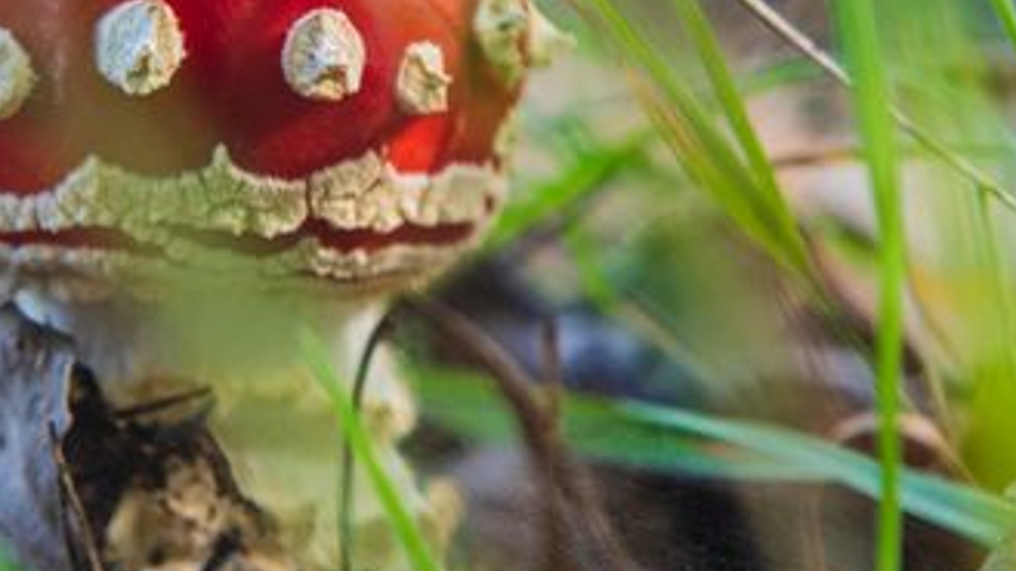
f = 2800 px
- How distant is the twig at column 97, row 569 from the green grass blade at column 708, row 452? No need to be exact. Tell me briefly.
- 0.07 m or so.
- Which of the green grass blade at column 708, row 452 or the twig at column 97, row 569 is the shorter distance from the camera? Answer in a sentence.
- That's the twig.
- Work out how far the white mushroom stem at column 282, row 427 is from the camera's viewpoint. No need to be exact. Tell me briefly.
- Around 0.23 m.
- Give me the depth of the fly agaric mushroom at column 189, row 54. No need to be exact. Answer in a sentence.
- I'd estimate 0.21 m.
